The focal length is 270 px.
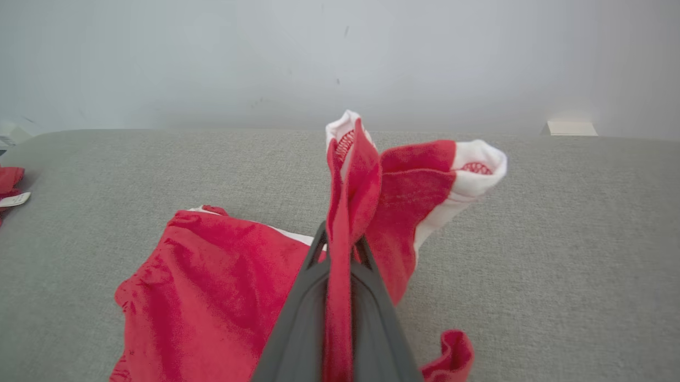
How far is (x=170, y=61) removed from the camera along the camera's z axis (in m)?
0.529

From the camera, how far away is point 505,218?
228 mm

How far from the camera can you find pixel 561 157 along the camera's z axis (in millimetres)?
263

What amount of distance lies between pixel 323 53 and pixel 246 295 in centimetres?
41.7

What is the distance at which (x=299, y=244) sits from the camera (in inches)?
7.99

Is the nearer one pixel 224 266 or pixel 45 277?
pixel 224 266

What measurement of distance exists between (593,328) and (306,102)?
533 mm

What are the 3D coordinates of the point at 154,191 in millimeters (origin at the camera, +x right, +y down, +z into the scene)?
(-202, 1, 292)

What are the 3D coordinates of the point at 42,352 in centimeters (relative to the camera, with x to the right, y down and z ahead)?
(-24.6, 13.4, 20.9)

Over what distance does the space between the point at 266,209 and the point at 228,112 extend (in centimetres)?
46.2

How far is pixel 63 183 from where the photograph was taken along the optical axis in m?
0.325

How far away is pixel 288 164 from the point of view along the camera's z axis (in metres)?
0.295

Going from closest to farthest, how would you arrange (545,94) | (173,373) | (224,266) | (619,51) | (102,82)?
(173,373) < (224,266) < (619,51) < (545,94) < (102,82)

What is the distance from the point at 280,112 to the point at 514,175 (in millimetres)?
482

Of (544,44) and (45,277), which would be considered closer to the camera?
(45,277)

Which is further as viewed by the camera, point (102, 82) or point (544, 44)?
point (102, 82)

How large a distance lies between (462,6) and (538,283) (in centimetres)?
36.6

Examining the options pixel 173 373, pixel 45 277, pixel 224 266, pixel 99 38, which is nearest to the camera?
pixel 173 373

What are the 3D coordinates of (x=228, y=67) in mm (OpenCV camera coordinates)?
(-217, -239, 519)

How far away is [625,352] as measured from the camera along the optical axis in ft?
0.545

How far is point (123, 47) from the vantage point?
1.704 ft

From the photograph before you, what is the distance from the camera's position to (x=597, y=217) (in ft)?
0.724

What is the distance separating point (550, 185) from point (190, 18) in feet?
1.863
